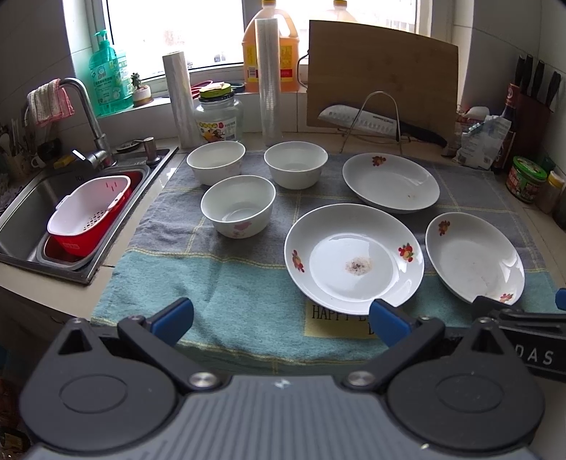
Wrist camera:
**Question:** Where along the depth axis is pixel (126, 56), counting from the camera? Round it.
**Answer:** ~0.59 meters

**Question:** Which is further into the scene, pixel (127, 333) or pixel (281, 331)?
**Answer:** pixel (281, 331)

**Question:** Estimate how far from the lens pixel (470, 122) is. Round it.
**Answer:** ~0.53 meters

**Question:** I'm wondering how far pixel (470, 122) is from pixel (127, 333). Round it.
**Answer:** ~0.77 meters

**Question:** How much farther into the scene does pixel (428, 93) lie than pixel (320, 337)? Round it.
**Answer:** ~0.21 meters

